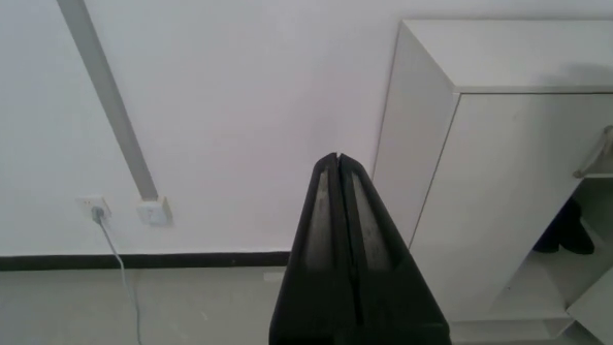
The camera is separated from the open shelf seen at [612, 175] by 55.1cm.
The direct distance between the spot at pixel [37, 245] and the open shelf seen at [612, 175] works out to 133.1cm.
Measured from the camera, the spot at pixel [213, 247] is 94.4cm away.
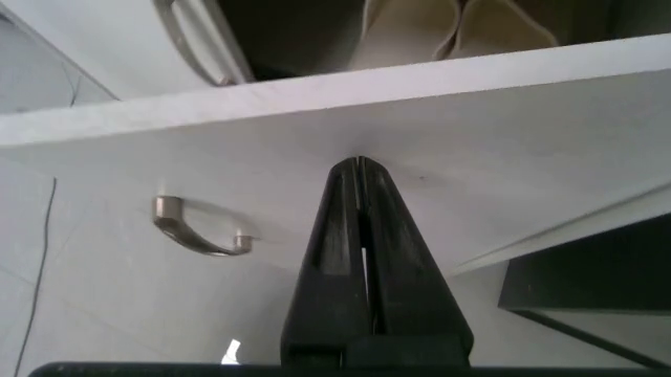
The camera is separated from the spot at pixel [581, 323] by 85.7cm.
The direct distance between the spot at pixel [581, 323] and the spot at pixel [615, 347] works out to 9.5cm.
Measured from the camera, the spot at pixel [245, 265] is 99.6cm away.
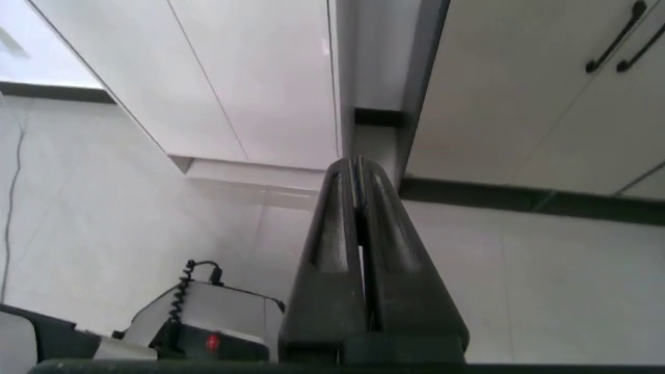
The camera is separated from the spot at pixel [317, 163] by 132.8cm.
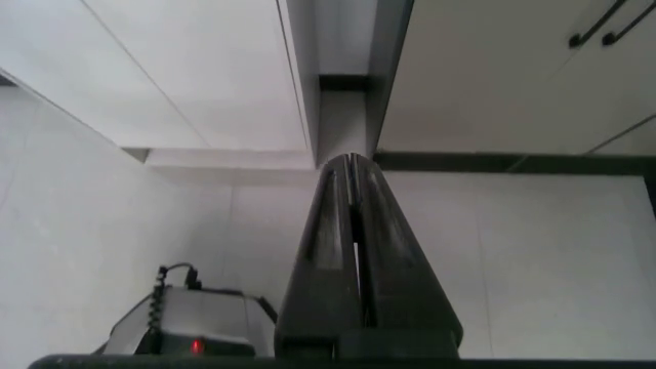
The camera is separated from the spot at pixel [211, 346] by 94.5cm.
